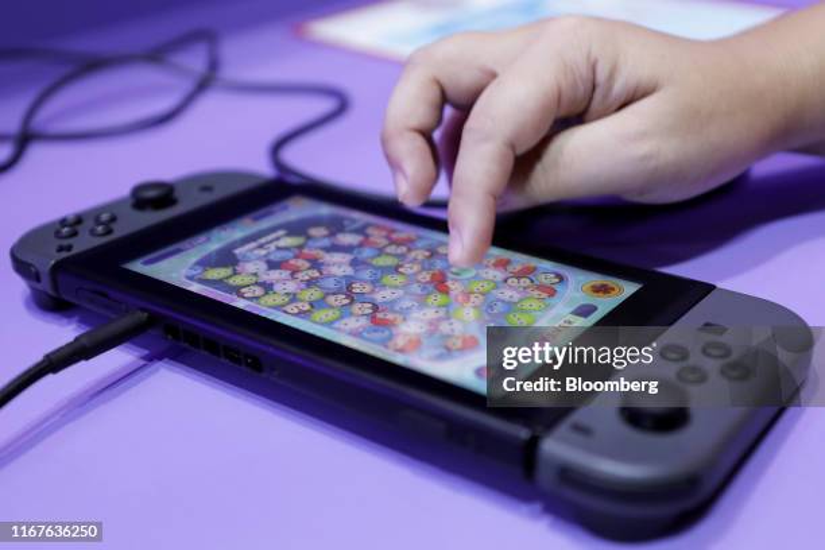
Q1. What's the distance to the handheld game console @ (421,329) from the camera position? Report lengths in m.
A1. That's 0.347 m.

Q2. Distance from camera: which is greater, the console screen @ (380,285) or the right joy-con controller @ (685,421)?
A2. My answer is the console screen.

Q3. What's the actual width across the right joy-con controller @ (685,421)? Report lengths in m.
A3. Around 0.031 m across.

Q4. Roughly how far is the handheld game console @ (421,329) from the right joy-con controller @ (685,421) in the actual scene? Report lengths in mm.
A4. That's roughly 76 mm.

